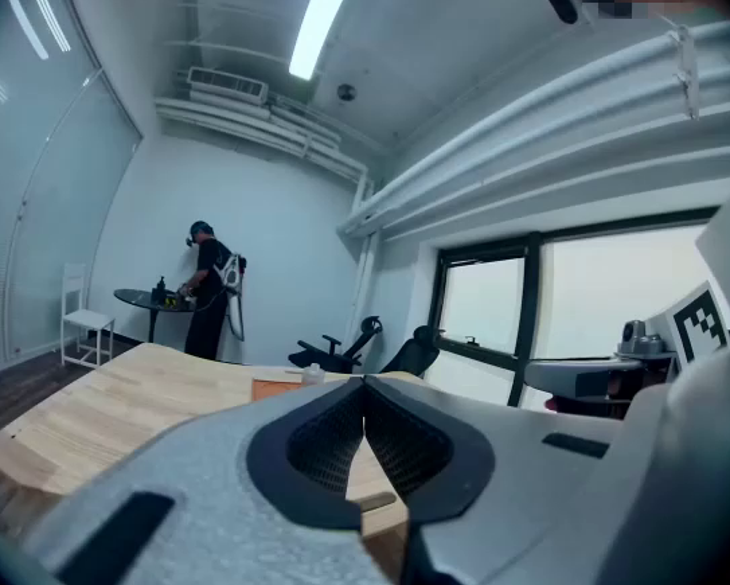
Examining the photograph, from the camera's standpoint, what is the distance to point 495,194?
3.984ft

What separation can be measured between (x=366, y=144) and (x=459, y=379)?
298.0cm

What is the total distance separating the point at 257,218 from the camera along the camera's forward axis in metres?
2.066

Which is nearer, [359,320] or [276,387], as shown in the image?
[276,387]

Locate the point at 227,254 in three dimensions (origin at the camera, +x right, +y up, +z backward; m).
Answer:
(-1.285, 0.339, -1.656)

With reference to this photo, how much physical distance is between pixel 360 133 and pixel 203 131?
6.539 ft

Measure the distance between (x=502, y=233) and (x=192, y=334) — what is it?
2.614 m

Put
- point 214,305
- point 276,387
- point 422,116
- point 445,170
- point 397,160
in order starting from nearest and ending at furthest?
1. point 276,387
2. point 445,170
3. point 214,305
4. point 422,116
5. point 397,160

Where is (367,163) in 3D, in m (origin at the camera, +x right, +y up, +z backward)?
(0.052, 1.832, -2.563)

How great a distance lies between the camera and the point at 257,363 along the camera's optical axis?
83.75 inches

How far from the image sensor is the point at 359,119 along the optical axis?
2011mm

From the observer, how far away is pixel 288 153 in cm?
220.3

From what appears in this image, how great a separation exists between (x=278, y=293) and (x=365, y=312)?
1.027 m

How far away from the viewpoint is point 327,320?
2.516 m

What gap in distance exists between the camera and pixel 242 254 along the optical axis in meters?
2.004

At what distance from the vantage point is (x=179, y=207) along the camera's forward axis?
1601 millimetres

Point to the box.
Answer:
[276, 390]

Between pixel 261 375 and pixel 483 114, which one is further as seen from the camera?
pixel 483 114
